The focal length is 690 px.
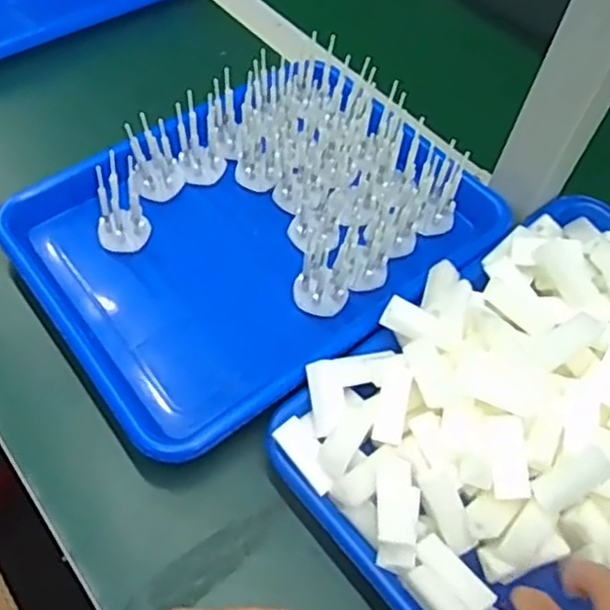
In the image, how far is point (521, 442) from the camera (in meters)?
0.422

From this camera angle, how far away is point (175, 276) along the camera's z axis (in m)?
0.522

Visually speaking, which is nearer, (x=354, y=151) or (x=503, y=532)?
(x=503, y=532)

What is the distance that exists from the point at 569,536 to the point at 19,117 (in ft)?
1.831

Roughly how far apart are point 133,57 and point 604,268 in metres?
0.471

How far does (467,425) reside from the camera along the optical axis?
1.384ft

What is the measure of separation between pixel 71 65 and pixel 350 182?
0.321m

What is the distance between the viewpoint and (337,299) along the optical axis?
500mm

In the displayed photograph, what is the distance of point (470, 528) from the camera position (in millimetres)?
402

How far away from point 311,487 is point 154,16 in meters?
0.512

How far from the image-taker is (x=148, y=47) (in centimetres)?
67.2

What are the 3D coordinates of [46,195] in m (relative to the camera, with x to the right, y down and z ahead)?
(-0.202, -0.085, 0.522)

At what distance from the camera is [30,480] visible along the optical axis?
435mm

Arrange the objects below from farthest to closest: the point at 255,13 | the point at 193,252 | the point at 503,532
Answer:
1. the point at 255,13
2. the point at 193,252
3. the point at 503,532

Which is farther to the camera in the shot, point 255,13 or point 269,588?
point 255,13

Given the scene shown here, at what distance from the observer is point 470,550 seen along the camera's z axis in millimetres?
415

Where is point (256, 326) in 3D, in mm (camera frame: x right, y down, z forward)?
(-35, 15, 502)

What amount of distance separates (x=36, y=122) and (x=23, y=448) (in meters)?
0.331

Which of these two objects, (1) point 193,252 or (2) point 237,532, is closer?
(2) point 237,532

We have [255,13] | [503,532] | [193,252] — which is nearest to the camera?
[503,532]

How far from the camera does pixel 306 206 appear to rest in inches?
21.07

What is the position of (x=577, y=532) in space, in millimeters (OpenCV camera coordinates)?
(149, 124, 409)

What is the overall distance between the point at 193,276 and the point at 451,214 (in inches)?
8.11
